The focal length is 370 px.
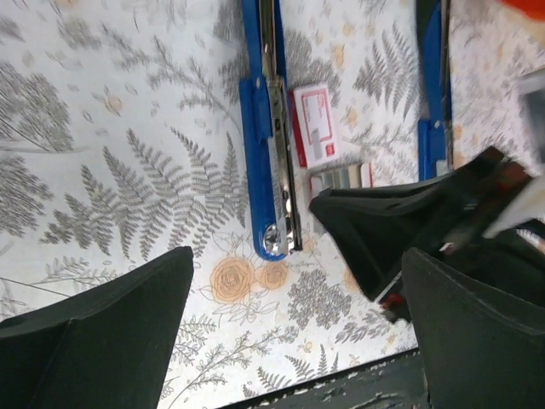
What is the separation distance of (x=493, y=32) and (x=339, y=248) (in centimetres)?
42.7

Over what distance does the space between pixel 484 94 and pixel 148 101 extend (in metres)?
0.436

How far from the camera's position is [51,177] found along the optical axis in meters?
0.238

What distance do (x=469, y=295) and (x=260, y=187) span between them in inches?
8.61

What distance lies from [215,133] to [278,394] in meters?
0.250

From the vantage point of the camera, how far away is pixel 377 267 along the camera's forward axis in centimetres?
21.8

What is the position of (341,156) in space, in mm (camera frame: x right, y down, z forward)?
(67, -47, 355)

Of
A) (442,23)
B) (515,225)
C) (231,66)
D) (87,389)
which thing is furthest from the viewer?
(442,23)

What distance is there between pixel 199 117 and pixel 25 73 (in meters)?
0.106

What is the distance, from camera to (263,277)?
0.325 meters

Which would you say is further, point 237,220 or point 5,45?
point 237,220

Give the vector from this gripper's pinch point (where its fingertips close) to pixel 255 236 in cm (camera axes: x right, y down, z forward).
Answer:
(-2.5, 0.7, 16.2)

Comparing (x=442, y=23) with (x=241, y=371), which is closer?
(x=241, y=371)

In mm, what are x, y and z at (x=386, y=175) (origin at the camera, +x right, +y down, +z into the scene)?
(124, -32, 390)

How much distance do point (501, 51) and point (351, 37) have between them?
0.286 meters

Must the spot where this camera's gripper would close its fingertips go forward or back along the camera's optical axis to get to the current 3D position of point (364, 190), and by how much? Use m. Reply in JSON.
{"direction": "forward", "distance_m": 0.090}

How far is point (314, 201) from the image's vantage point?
10.12 inches

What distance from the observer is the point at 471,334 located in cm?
8.6

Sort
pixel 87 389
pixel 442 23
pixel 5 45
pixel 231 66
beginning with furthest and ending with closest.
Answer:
pixel 442 23 > pixel 231 66 > pixel 5 45 > pixel 87 389

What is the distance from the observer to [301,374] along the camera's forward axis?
36.1 centimetres

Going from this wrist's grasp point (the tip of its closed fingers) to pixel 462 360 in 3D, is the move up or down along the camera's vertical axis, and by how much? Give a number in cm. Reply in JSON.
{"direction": "down", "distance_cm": 2.0}

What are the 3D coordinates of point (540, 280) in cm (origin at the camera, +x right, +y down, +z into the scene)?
(12.3, 3.5, 15.7)

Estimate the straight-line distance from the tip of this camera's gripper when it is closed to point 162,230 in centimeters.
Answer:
15.6

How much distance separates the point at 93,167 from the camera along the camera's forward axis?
24.9 centimetres

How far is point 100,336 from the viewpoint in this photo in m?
0.086

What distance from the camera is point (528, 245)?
0.551ft

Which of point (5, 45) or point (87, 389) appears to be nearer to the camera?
point (87, 389)
